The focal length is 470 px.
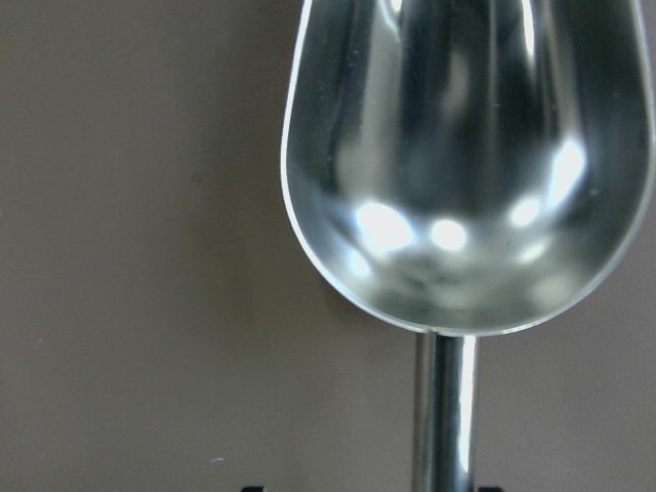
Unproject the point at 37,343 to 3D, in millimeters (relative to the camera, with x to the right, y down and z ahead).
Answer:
(-147, 50, 238)

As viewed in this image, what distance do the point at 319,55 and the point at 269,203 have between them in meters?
0.07

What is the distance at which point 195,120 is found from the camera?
197 millimetres

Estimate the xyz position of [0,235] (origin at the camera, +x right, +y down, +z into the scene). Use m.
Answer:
(-0.159, -0.004, 0.229)

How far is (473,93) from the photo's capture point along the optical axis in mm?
151

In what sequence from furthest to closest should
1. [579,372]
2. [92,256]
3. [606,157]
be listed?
1. [92,256]
2. [579,372]
3. [606,157]

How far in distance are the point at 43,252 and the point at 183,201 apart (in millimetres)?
79

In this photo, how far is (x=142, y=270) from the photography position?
217 mm

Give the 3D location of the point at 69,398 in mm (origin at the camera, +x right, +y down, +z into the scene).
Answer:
(-133, 79, 242)

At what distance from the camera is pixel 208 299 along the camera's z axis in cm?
21.4

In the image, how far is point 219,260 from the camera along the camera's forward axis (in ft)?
0.68

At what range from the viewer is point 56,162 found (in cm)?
21.4

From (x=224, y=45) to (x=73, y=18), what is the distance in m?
0.07

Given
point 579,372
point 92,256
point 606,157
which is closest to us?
point 606,157

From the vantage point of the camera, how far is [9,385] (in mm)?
248

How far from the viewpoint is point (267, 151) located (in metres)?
0.19

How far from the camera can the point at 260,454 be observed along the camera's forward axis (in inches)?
8.89

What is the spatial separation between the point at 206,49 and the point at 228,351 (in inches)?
5.11

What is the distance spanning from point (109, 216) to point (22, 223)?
48mm

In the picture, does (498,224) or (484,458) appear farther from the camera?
(484,458)

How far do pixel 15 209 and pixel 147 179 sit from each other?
0.07 metres

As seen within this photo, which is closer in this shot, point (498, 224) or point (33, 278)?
point (498, 224)
